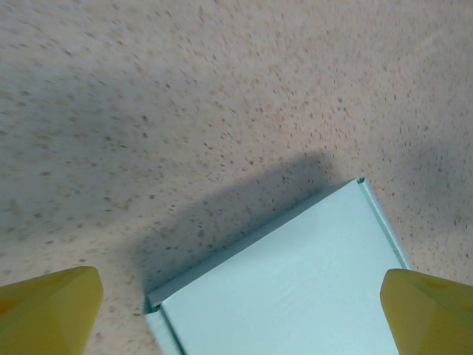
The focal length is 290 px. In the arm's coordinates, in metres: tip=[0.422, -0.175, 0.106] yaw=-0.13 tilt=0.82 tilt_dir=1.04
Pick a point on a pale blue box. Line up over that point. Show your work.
Pale blue box: at (296, 282)
Going straight down, the gripper lands at: (196, 273)
Error right in the picture ≈ 0.056 m
Error up in the picture ≈ -0.006 m
Picture right, in the arm's axes = (cos(yaw), sin(yaw)) = (cos(-0.13), sin(-0.13)) = (0.992, -0.130)
Picture up, in the arm's axes = (-sin(yaw), cos(yaw)) = (0.130, 0.992)
Move = error right × picture right + error up × picture up = 0.056 × (0.992, -0.130) + (-0.006) × (0.130, 0.992) = (0.055, -0.013) m
Goal = tip + move = (0.422, -0.175) + (0.055, -0.013) = (0.477, -0.188) m
Length of the move = √(0.055² + (-0.013)²) = 0.057 m
Lined up before the move (within 0.02 m)? 0.057 ≥ 0.02, so no
